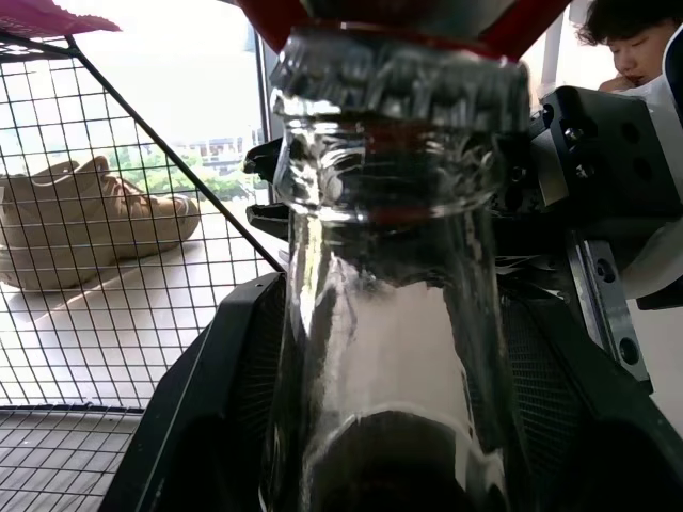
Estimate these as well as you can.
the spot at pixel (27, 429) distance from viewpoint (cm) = 24.4
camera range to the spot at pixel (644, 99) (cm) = 12.0
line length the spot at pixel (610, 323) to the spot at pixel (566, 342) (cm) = 5.8
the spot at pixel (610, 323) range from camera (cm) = 11.3
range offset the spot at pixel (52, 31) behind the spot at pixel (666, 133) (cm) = 5.0
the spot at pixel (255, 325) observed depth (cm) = 7.0
